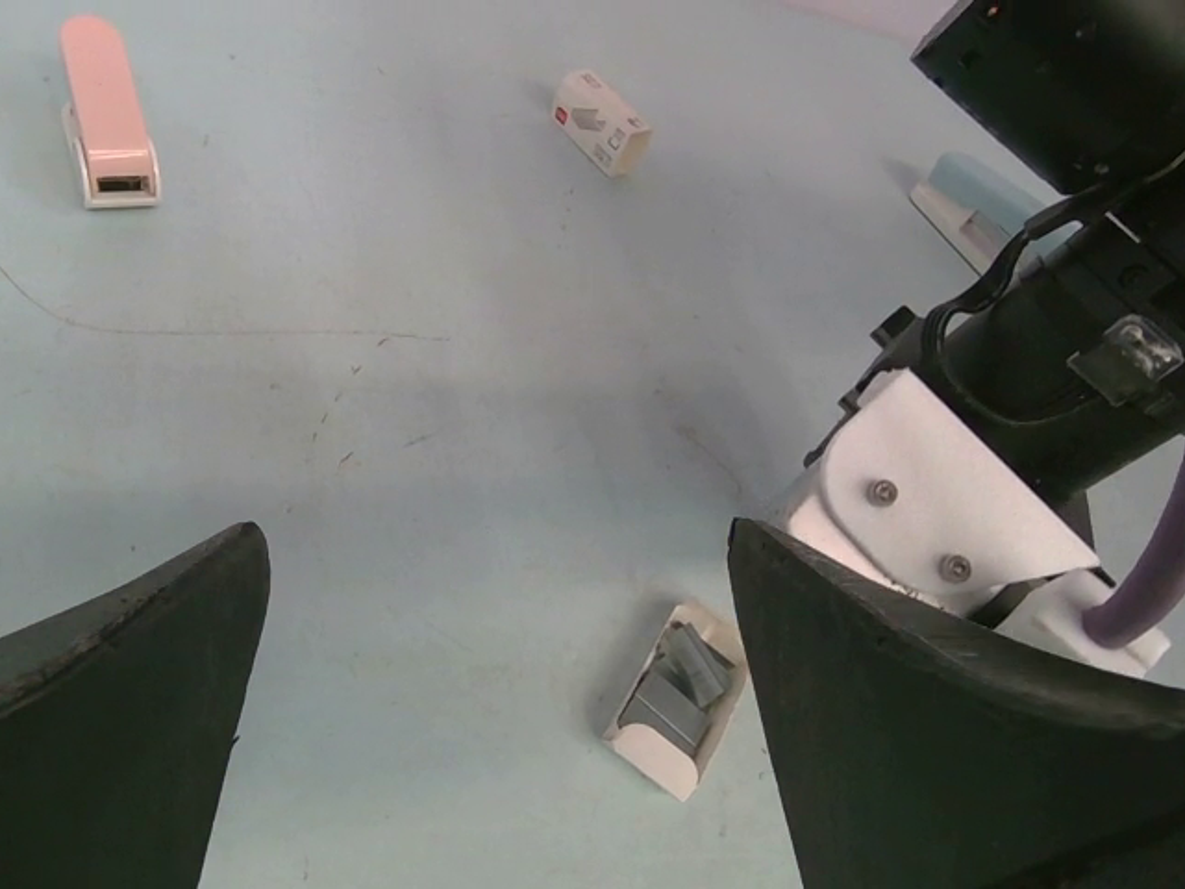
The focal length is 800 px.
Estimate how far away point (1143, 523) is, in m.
0.43
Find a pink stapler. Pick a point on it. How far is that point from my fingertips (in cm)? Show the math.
Where the fingertips would meet: pixel (497, 542), depth: about 14.9 cm
Pink stapler: pixel (106, 130), depth: about 29.1 cm
Forward = object depth - fingertip depth = 29.1 - 14.9 = 14.2 cm
Right of the fingertips: about -14.6 cm
Down from the fingertips: about -13.5 cm
Distance = sqrt(forward^2 + right^2 + down^2) = sqrt(14.2^2 + (-14.6)^2 + (-13.5)^2) = 24.4 cm
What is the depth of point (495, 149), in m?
0.41
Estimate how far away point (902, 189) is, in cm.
54.3
